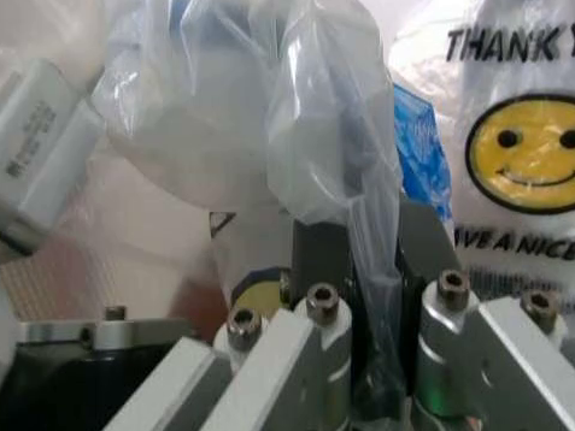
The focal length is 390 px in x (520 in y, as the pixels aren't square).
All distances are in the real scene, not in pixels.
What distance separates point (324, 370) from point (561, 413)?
1.78 inches

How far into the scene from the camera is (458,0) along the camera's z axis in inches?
14.98

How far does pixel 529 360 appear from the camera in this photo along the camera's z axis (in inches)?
2.63

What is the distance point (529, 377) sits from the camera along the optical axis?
6.4 centimetres

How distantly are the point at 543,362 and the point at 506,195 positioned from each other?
1.138ft

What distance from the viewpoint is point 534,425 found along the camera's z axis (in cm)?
6.4

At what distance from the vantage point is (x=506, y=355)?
0.231 ft

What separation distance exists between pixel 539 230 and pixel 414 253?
326mm

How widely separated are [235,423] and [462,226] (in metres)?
0.381

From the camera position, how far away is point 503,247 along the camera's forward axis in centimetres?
37.5

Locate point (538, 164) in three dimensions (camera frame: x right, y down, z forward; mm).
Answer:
(238, -36, 352)

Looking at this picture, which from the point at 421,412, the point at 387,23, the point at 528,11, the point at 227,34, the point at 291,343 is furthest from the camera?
the point at 387,23

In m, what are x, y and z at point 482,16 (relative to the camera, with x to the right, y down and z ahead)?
(0.192, -0.147, 0.364)

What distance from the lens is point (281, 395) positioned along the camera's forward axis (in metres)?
0.069

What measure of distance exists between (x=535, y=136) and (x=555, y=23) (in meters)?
0.081

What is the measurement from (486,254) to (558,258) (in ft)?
0.208

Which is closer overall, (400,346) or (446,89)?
(400,346)

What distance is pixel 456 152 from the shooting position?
385 millimetres

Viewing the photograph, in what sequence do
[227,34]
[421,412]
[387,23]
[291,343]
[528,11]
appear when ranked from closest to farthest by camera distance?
[291,343] < [421,412] < [227,34] < [528,11] < [387,23]

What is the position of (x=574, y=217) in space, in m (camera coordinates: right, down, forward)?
(0.264, 0.002, 0.340)

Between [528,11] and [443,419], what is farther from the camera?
[528,11]

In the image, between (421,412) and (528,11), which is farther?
(528,11)

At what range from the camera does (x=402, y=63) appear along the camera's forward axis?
0.419 m
